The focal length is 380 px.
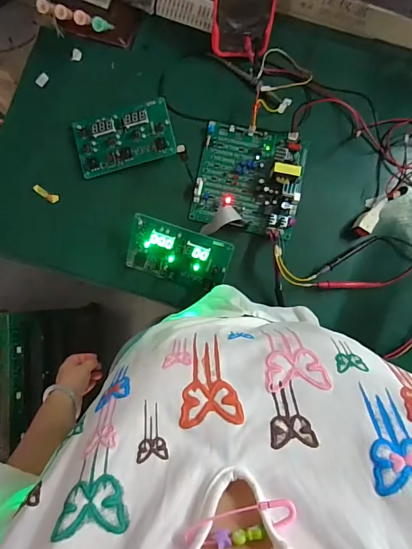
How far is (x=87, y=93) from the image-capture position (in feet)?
2.178

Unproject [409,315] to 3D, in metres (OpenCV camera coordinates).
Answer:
(0.351, 0.070, 0.648)

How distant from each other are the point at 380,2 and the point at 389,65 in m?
0.108

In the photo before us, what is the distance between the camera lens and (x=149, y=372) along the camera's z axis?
0.897 ft

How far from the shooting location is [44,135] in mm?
654

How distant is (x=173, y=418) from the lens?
243 mm

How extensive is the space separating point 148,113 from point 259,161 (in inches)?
7.99

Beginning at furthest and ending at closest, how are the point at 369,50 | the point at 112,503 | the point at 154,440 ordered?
the point at 369,50, the point at 154,440, the point at 112,503

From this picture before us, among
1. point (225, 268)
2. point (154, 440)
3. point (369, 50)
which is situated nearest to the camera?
point (154, 440)

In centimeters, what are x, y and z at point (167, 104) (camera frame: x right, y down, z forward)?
(-6.8, -30.1, 66.4)

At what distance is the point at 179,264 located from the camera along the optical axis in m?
0.616

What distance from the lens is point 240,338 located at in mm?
300

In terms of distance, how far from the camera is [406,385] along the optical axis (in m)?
0.258

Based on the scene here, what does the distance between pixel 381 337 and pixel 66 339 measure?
0.771 meters

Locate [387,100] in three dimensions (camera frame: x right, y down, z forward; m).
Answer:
(0.332, -0.319, 0.687)

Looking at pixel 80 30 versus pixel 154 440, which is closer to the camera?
pixel 154 440

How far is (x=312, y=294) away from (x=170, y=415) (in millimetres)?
438

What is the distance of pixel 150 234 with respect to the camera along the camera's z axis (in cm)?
60.3

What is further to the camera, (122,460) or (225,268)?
(225,268)

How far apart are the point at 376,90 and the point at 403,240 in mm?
284

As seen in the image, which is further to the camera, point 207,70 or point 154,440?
point 207,70

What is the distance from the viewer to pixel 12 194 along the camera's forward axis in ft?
2.120

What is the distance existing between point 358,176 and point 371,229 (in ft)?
0.360
